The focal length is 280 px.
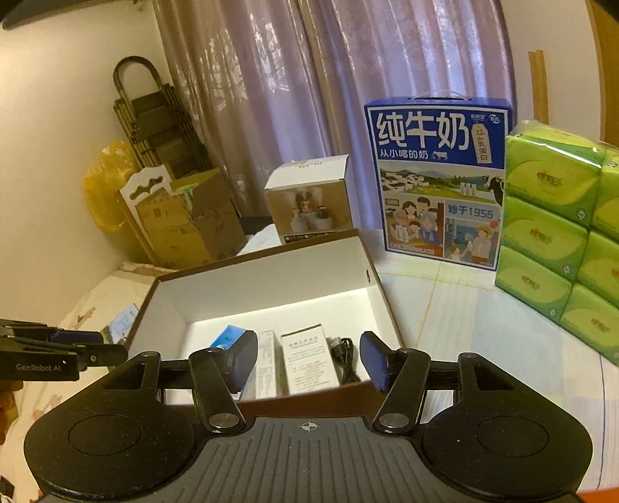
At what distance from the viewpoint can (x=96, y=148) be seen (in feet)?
3.973

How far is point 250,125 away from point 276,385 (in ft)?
5.074

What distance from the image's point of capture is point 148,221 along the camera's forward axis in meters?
1.213

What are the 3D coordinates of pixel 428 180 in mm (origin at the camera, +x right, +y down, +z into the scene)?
(186, -135, 412)

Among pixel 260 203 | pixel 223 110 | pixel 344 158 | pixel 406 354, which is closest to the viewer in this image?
pixel 406 354

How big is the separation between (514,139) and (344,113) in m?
1.108

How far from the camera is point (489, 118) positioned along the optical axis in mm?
296

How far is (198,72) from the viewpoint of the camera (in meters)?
1.396

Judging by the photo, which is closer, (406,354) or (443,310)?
(406,354)

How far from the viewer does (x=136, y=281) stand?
1279 millimetres

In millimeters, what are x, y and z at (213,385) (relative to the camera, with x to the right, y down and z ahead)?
(-27, 33, 73)

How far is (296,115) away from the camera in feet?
4.478

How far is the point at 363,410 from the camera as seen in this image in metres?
0.253

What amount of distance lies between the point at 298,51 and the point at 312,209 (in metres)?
1.159

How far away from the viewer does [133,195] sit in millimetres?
1230

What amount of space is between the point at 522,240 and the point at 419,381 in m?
0.364

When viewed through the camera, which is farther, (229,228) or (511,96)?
(229,228)

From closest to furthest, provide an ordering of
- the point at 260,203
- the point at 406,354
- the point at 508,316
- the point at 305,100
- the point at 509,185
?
the point at 406,354
the point at 509,185
the point at 508,316
the point at 305,100
the point at 260,203

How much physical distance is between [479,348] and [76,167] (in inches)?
71.88

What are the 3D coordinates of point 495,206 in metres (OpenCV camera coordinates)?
(0.283, -0.092, 0.367)

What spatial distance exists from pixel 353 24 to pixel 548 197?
1.192 meters

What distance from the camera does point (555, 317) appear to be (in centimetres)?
30.4

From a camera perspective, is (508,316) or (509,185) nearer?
(509,185)
